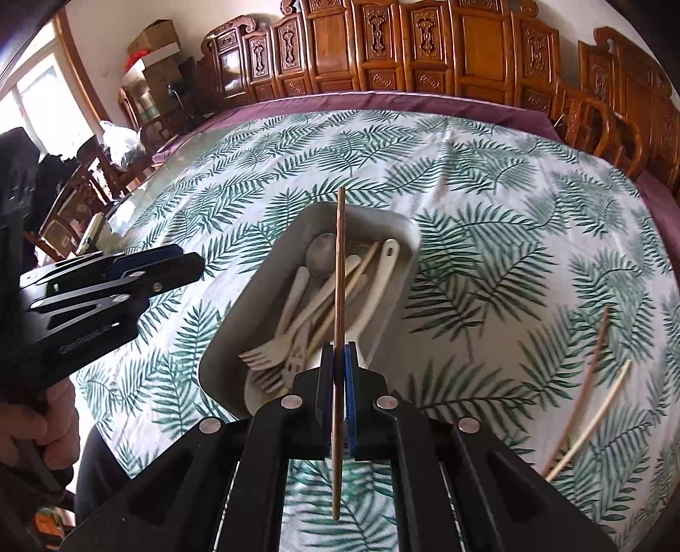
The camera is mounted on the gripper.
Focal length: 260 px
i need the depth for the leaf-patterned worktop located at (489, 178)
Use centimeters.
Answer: About 31.2 cm.
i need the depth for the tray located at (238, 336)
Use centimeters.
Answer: About 21.1 cm.
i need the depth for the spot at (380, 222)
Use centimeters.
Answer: About 24.2 cm.
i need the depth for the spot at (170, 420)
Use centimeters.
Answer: About 20.7 cm.
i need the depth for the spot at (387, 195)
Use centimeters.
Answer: About 32.3 cm.
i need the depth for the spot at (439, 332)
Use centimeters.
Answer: About 21.4 cm.
